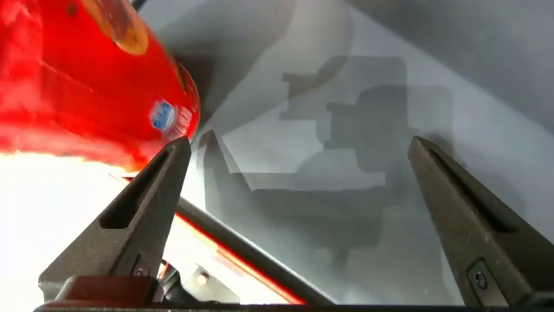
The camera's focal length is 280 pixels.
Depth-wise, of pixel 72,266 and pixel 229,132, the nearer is pixel 72,266.
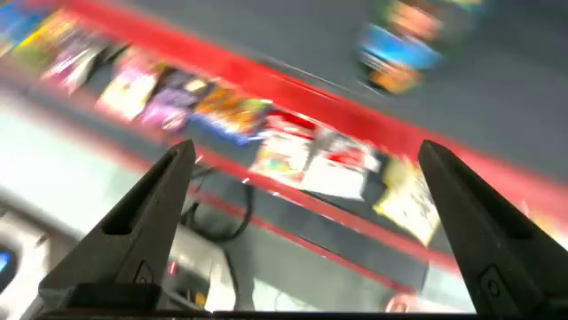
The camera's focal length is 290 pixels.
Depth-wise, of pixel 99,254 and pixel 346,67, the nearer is pixel 99,254.
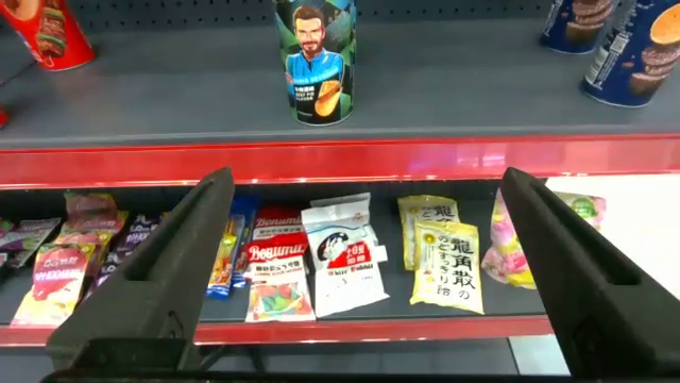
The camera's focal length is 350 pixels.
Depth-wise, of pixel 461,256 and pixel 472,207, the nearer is pixel 461,256.
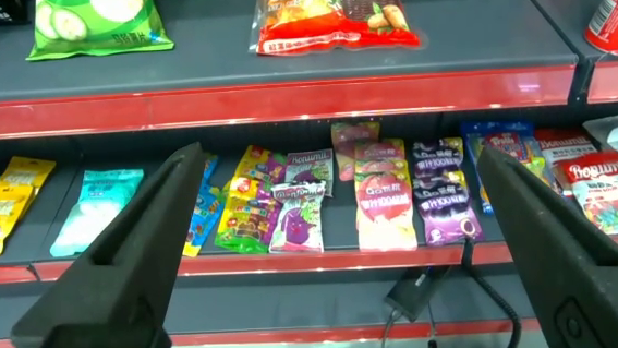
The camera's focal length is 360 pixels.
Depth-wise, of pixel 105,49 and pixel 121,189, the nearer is pixel 105,49.
